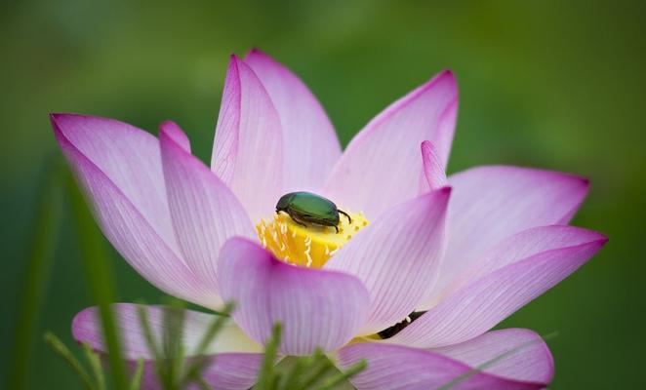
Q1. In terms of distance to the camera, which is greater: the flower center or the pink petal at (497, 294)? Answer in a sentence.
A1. I'd go with the flower center.

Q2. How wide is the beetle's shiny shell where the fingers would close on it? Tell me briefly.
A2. Somewhere near 1.0 centimetres.

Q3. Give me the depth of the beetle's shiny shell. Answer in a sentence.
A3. Its depth is about 43.2 centimetres.

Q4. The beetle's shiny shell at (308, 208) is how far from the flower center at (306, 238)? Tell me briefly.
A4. Looks like 2.6 centimetres.

